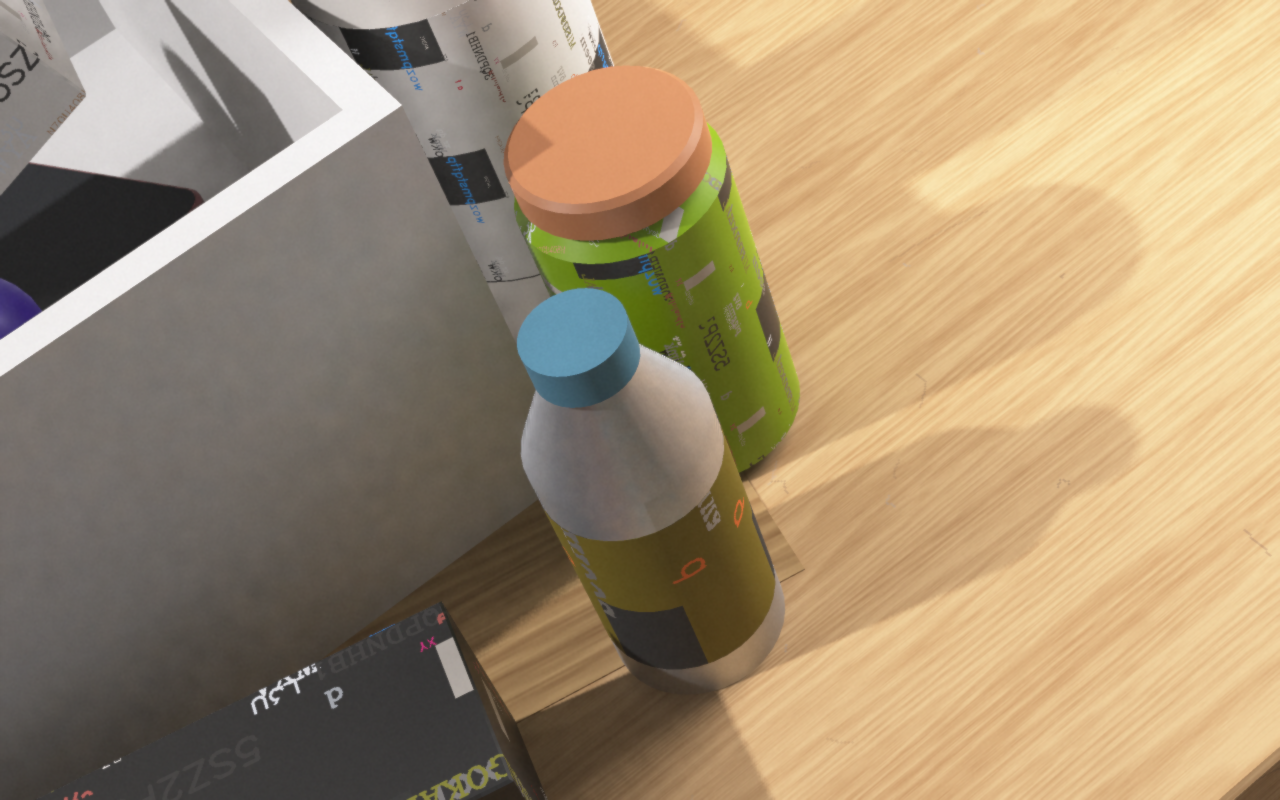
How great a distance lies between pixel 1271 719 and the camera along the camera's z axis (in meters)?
0.555

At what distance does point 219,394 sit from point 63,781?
0.141 m

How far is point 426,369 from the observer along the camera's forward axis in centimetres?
60.9

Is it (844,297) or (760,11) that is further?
(760,11)

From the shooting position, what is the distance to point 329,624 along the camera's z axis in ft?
2.124

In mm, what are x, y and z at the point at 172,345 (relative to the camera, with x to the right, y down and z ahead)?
(-128, -15, 549)

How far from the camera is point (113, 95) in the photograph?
2.864ft

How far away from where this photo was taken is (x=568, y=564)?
2.138ft

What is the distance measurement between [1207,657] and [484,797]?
0.210m

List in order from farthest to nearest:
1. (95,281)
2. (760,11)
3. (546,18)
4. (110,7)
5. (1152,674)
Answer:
(110,7)
(760,11)
(546,18)
(1152,674)
(95,281)

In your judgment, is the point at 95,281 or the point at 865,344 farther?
the point at 865,344

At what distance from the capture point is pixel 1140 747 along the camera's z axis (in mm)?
560

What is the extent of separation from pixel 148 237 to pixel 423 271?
0.808 feet

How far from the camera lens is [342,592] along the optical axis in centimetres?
64.3

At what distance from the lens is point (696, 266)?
0.581 m

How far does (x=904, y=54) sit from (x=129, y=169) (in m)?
0.325

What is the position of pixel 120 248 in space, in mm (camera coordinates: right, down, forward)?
(-206, -60, 794)
